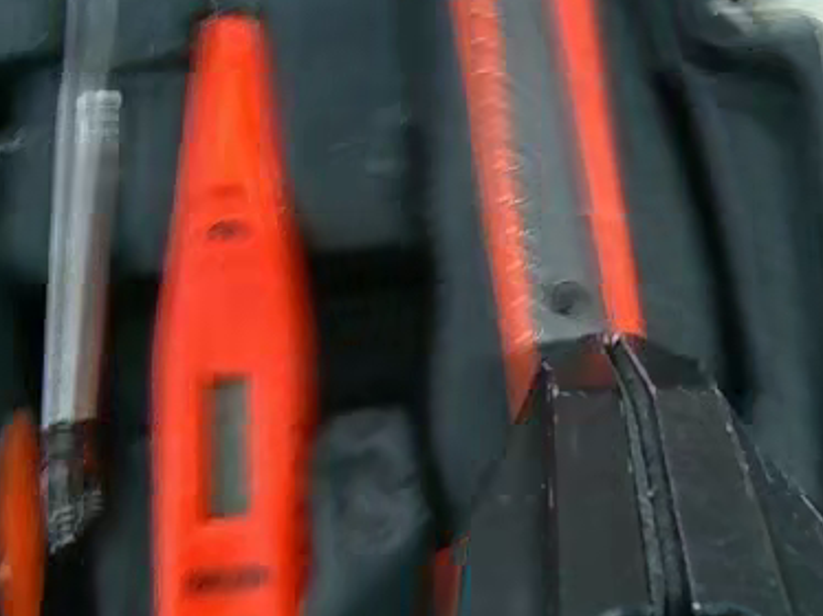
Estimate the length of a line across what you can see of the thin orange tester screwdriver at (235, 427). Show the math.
Actual span ≈ 1.9 cm
Opposite edges: (150, 427), (313, 427)
Apparent span = 313 - 150 = 163 px
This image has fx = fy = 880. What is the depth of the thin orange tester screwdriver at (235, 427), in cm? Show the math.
Distance = focal length · actual span / apparent span = 880 · 1.9 / 163 = 10.3 cm
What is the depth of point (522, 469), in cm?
7.4
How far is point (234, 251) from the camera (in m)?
0.11
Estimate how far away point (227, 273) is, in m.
0.11
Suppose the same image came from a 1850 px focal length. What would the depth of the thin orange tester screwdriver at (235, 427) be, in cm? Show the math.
Distance = focal length · actual span / apparent span = 1850 · 1.9 / 163 = 21.6 cm
